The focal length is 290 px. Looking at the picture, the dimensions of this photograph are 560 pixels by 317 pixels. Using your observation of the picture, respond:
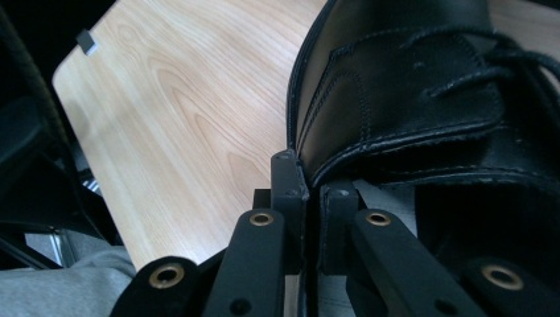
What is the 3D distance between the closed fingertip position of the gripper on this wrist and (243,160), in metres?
0.130

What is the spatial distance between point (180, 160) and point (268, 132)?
3.52 inches

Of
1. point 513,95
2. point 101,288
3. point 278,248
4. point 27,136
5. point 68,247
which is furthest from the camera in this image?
point 68,247

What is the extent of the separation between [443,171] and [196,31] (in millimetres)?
305

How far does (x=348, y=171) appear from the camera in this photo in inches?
3.57

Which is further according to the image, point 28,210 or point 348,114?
point 28,210

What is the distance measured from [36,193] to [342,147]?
42.1 cm

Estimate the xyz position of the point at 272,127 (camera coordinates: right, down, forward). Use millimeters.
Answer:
(-5, -25, 236)

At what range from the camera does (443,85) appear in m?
0.084

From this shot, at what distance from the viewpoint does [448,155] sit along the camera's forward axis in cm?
8.1

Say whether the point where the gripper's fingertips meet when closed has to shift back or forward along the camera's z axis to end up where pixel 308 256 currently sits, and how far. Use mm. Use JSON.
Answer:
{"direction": "back", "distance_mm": 27}

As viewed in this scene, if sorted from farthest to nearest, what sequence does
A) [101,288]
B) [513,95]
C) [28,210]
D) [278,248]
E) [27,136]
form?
[28,210] > [27,136] > [101,288] > [513,95] > [278,248]

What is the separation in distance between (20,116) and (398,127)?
399mm

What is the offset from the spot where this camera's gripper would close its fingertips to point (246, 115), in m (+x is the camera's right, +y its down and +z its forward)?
(-0.037, -0.044, 0.138)

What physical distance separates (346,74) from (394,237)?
0.061 metres

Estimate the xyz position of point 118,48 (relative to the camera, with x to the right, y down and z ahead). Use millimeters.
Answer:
(-204, -139, 361)

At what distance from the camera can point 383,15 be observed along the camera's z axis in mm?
115

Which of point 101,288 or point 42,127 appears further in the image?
point 42,127

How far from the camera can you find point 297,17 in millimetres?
263

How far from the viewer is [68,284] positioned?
0.835 ft

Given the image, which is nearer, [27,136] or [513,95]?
[513,95]

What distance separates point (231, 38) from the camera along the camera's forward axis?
287mm

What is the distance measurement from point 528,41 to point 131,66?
1.212 feet

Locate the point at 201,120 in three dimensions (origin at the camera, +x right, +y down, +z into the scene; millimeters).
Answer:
(-73, -35, 268)

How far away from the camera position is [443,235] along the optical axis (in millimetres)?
162

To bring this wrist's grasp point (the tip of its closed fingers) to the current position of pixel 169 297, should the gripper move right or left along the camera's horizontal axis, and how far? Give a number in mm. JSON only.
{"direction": "left", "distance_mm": 29}

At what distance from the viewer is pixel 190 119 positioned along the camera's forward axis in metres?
0.274
